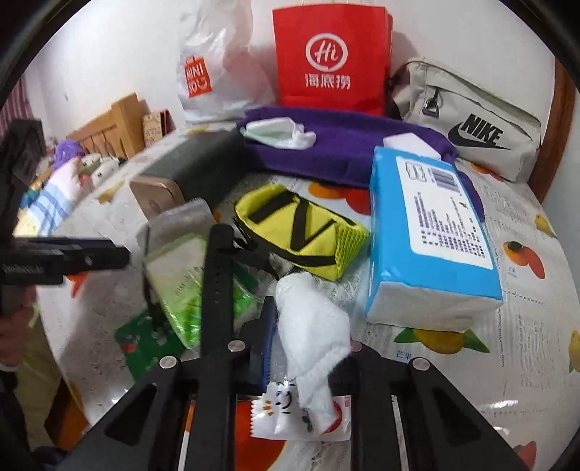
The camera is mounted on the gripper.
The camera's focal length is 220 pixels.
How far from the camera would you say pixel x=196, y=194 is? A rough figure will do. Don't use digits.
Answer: nineteen centimetres
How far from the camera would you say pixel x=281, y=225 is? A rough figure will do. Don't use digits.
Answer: seventeen centimetres
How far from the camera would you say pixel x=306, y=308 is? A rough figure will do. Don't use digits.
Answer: nine centimetres
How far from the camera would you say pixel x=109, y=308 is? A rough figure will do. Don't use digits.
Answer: fifteen centimetres
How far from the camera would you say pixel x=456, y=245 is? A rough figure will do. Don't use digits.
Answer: eleven centimetres
